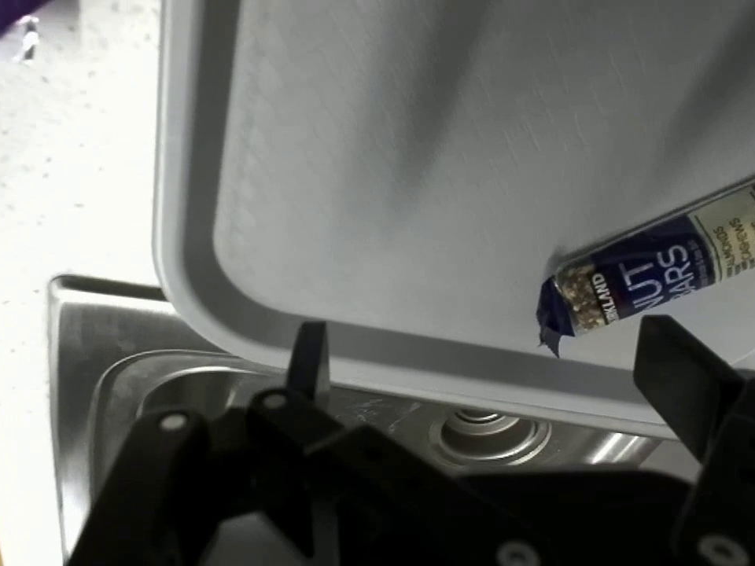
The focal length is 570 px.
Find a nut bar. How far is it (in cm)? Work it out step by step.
Pixel: (692, 248)
Endpoints: (691, 203), (724, 279)
Apparent size = sqrt((724 - 691)^2 + (279 - 203)^2) = 83 px
Real size ≈ 3.3 cm
Depth = focal length * real size / apparent size = 570 * 3.3 / 83 = 22.7 cm
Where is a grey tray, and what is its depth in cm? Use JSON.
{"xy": [377, 173], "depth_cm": 21.7}
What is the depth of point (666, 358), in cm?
14.3
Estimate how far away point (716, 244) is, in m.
0.221
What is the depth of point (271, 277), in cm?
24.6
